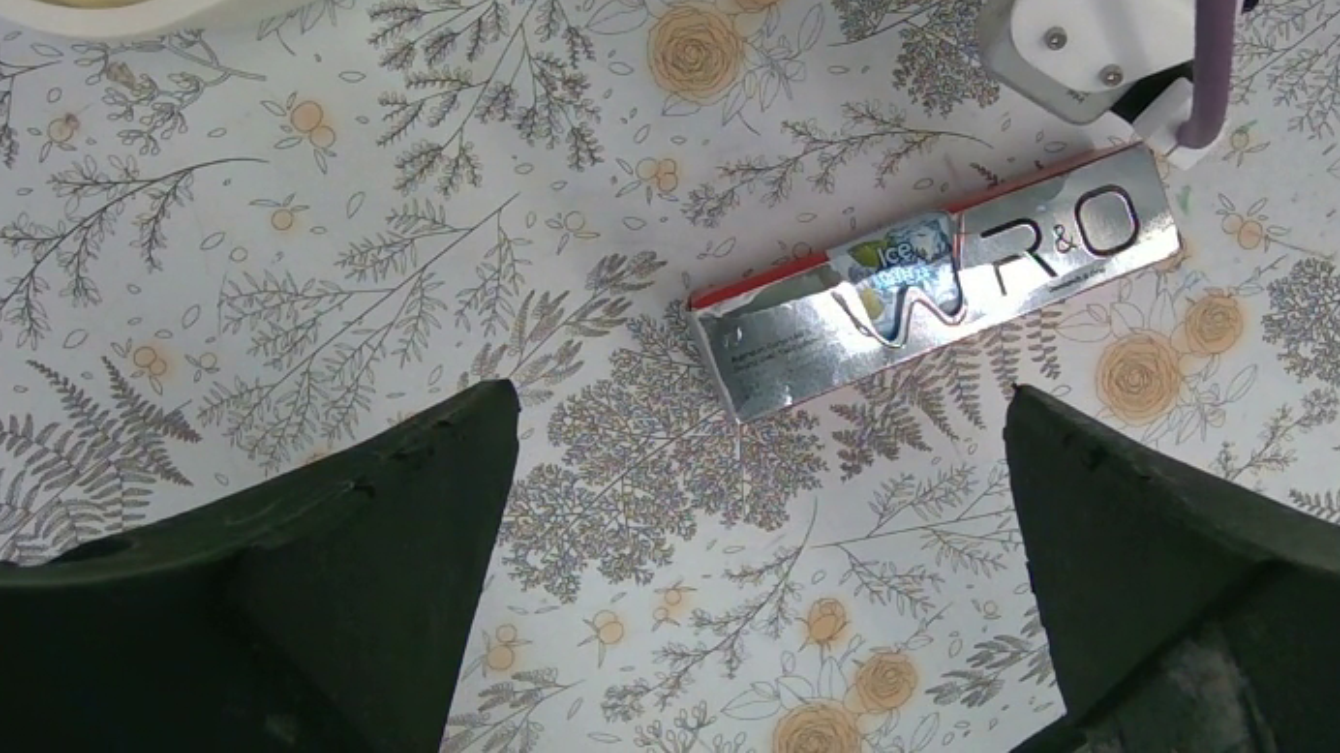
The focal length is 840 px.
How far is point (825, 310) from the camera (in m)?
0.309
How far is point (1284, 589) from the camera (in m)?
0.069
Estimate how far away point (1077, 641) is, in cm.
11.4
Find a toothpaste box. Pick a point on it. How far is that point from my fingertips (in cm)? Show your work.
Where the fingertips would meet: at (754, 402), depth ≈ 14.9 cm
Toothpaste box: at (806, 328), depth ≈ 30.9 cm
Forward = object depth - fingertip depth = 30.9 - 14.9 = 16.0 cm
Right of the fingertips ≈ 1.7 cm
Down from the fingertips ≈ -0.7 cm
Total distance = √(forward² + right² + down²) = √(16.0² + 1.7² + (-0.7)²) = 16.1 cm
